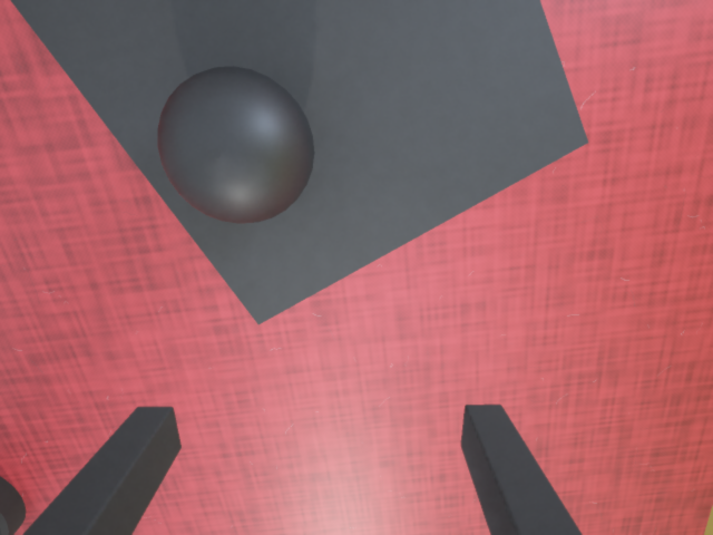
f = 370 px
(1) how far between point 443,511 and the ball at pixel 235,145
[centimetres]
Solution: Roughly 34.8 centimetres in a straight line.
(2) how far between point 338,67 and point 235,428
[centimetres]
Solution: Roughly 27.0 centimetres in a straight line.
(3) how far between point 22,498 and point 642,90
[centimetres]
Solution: Roughly 55.2 centimetres in a straight line.
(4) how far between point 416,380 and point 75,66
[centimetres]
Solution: Roughly 29.4 centimetres in a straight line.
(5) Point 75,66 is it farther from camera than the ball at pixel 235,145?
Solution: yes
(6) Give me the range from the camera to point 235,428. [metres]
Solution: It's about 0.297 metres away.
